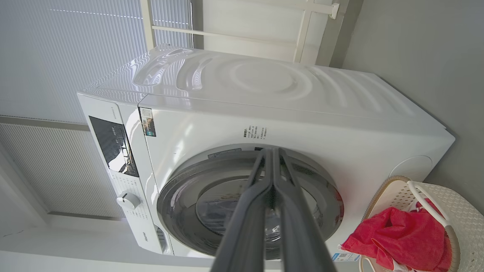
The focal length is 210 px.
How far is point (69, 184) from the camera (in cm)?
171.2
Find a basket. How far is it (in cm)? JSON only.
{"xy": [474, 237], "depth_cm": 30.9}
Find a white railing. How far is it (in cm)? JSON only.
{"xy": [308, 6], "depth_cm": 106.9}
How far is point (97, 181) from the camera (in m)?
1.716
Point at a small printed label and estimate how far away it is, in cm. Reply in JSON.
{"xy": [254, 132], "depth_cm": 42.4}
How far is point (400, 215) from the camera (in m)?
0.447
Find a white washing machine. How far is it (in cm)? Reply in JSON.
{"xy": [187, 111], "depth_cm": 40.1}
